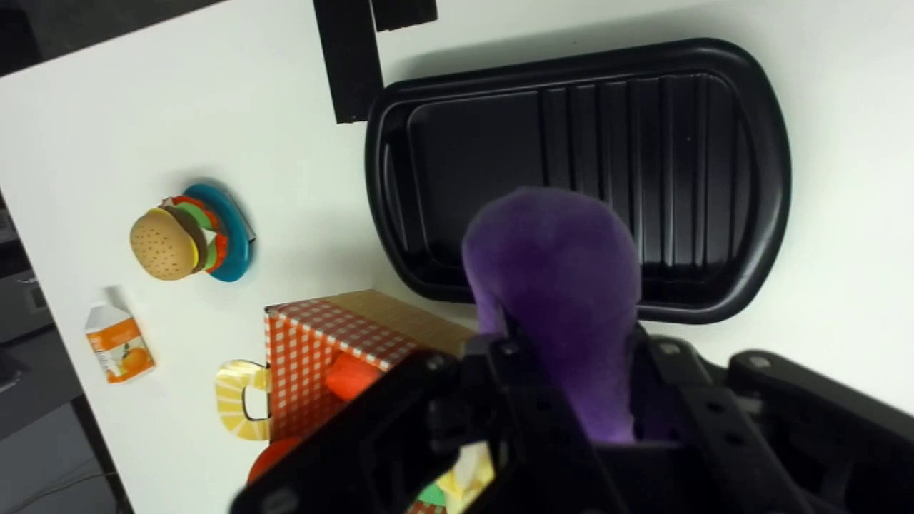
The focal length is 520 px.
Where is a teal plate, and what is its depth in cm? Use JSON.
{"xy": [238, 231], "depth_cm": 49.5}
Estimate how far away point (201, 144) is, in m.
0.492
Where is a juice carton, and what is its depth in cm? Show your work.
Location: (120, 343)
Edges: (99, 305), (134, 377)
Apparent size = √((134 − 99)² + (377 − 305)²) = 80 px
Physical size ≈ 9.8 cm
Depth = focal length × physical size / apparent size = 520 × 9.8 / 80 = 63.7 cm
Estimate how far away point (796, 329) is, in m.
0.303
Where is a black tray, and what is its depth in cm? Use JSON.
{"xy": [768, 178], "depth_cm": 27.0}
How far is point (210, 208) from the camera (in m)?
0.493
